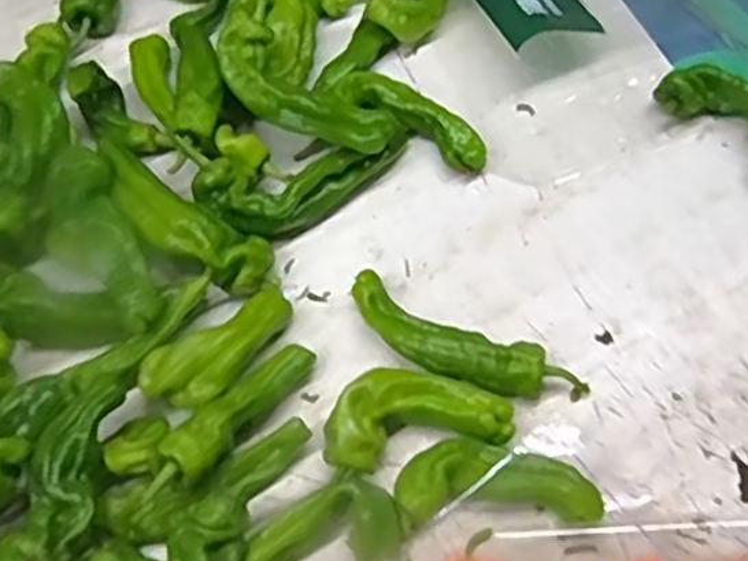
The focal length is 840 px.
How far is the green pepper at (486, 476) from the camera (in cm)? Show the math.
Opposite edges: (393, 493), (600, 491)
Actual size ≈ 13.5 cm
Apparent size = √((600 - 393)² + (493 - 491)²) = 207 px
Depth = focal length · actual size / apparent size = 840 · 13.5 / 207 = 54.8 cm
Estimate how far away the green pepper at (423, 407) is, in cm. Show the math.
Opposite edges: (323, 447), (512, 405)
Actual size ≈ 13.2 cm
Apparent size = √((512 - 323)² + (447 - 405)²) = 194 px
Depth = focal length · actual size / apparent size = 840 · 13.2 / 194 = 57.2 cm
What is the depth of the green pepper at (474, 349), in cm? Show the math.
Opposite edges: (350, 290), (586, 395)
Actual size ≈ 18.4 cm
Apparent size = √((586 - 350)² + (395 - 290)²) = 258 px
Depth = focal length · actual size / apparent size = 840 · 18.4 / 258 = 59.9 cm
